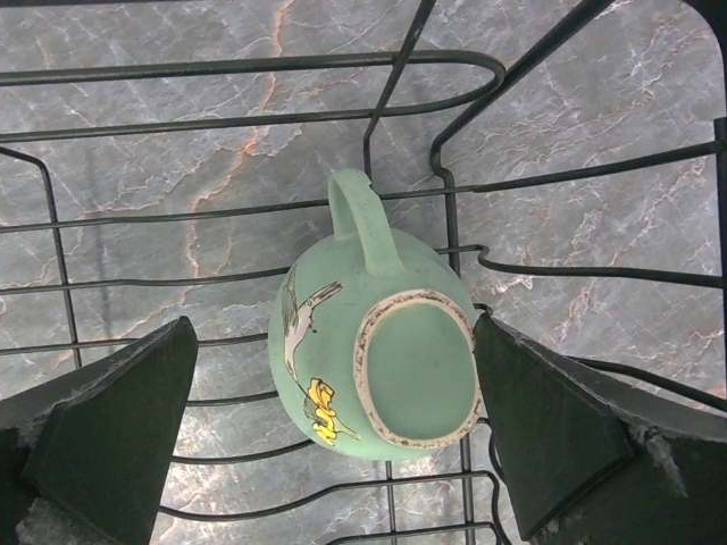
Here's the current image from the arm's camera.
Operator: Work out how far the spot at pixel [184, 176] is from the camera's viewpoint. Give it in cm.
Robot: Around 22.2 cm.
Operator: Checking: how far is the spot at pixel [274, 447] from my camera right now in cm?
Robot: Estimated at 24.0 cm.
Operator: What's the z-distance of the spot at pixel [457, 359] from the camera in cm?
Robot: I'd say 15.4 cm.
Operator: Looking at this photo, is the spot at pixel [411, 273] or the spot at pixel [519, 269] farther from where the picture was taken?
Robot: I'd go with the spot at pixel [519, 269].
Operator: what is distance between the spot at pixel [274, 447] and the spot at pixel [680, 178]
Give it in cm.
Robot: Roughly 24.2 cm in a straight line.
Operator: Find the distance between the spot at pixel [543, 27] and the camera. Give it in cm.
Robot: I'd say 23.5 cm.
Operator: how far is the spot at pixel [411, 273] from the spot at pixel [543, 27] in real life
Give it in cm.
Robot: Roughly 15.4 cm.
